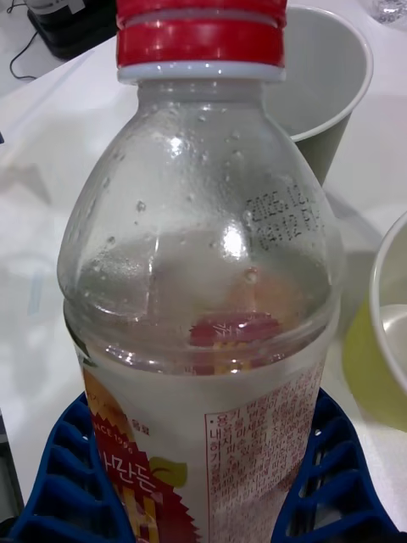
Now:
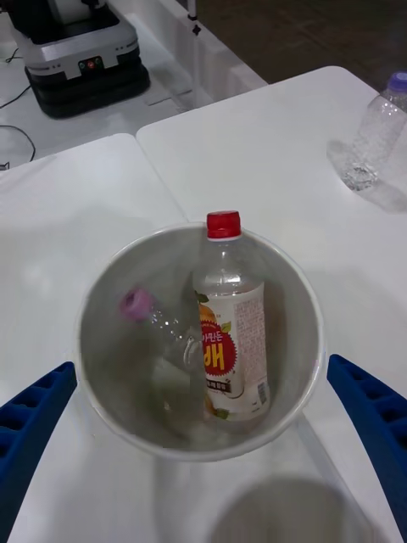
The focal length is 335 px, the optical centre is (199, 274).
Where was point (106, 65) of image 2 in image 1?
out of view
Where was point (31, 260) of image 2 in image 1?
[91, 136]
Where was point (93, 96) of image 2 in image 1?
[100, 30]
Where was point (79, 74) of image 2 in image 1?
[83, 6]
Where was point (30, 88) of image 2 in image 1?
[37, 34]
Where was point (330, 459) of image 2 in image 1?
[380, 236]
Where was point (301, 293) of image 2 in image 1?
[344, 41]
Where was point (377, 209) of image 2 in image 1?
out of view
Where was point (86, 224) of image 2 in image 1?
[132, 100]
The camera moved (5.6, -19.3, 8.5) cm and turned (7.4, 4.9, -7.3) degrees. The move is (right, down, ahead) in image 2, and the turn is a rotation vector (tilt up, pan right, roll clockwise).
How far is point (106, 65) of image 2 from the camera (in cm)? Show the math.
Match in image 1: out of view, so can't triangulate
Depth ≈ 193.5 cm
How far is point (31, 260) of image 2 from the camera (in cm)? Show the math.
Match in image 1: (91, 136)
Lens distortion: small
Corrected for the turn = (91, 136) rotated by (-7.4, -4.9, 7.3) degrees = (80, 167)
Disparity in y = 167 - 260 = -93 px
Pixels from centre = 167 - 274 = -107 px
Depth = (focal length · move down - pixels from centre · move ahead) / disparity = (335 · (-19.3) - (-107) · 8.5) / (-93) = (-6465.5 - (-909.5)) / (-93) = -5556 / (-93) = 59.7 cm
